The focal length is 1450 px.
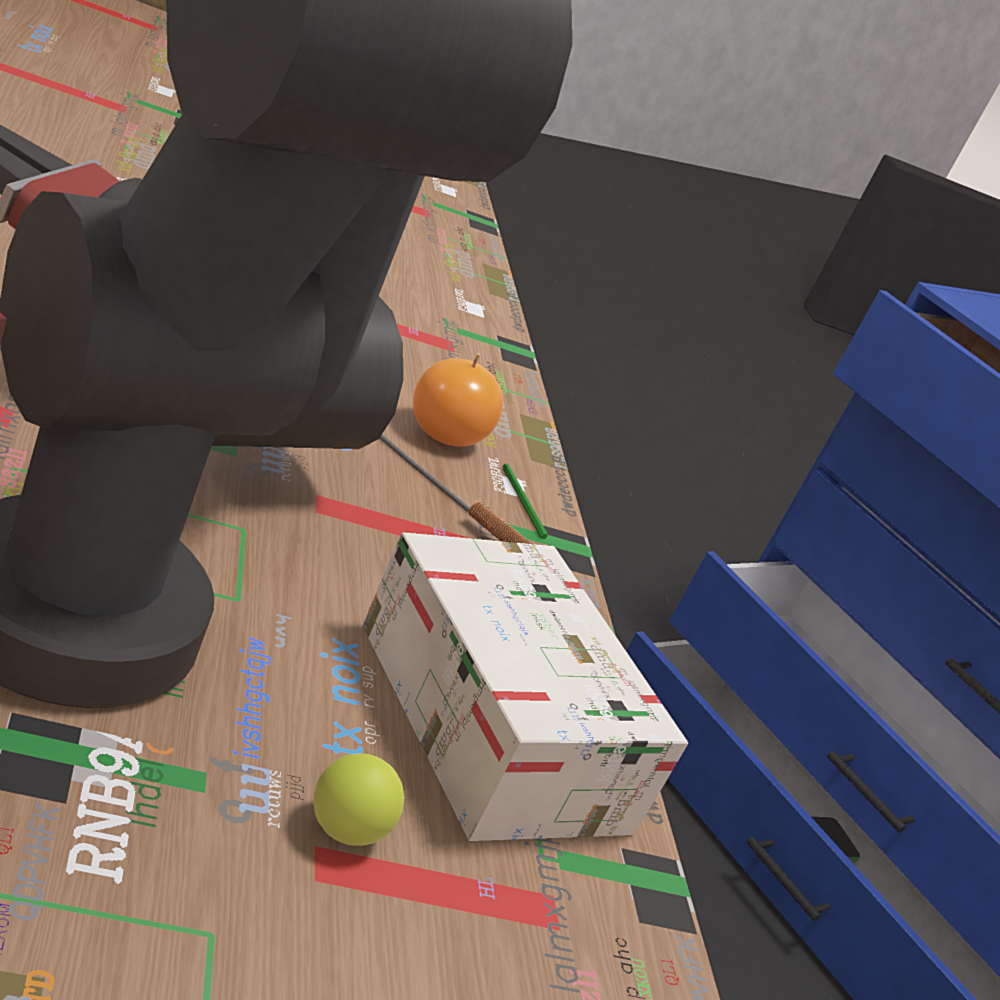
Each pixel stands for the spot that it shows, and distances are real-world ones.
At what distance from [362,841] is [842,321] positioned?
3424 mm

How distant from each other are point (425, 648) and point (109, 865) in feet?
0.66

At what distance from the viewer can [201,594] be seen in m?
0.70

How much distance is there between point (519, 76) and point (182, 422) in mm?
214

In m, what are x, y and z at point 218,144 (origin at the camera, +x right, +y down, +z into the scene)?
(-0.099, -0.125, 0.511)

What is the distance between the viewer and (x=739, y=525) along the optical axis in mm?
2596

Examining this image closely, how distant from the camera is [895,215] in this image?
12.175ft

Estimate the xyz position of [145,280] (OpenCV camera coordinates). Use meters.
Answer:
(-0.136, -0.084, 0.560)

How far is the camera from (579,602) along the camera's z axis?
0.77 m

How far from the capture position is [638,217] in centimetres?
403.8

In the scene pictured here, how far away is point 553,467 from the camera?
104.4cm

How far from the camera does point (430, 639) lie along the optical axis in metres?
0.72

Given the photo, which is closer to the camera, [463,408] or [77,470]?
[77,470]

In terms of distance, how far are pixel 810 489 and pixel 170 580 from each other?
4.328ft

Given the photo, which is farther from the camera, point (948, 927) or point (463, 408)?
point (948, 927)

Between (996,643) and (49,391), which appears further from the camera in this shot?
(996,643)

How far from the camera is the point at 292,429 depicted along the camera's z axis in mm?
815

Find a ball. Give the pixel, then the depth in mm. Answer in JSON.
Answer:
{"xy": [358, 799], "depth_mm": 622}
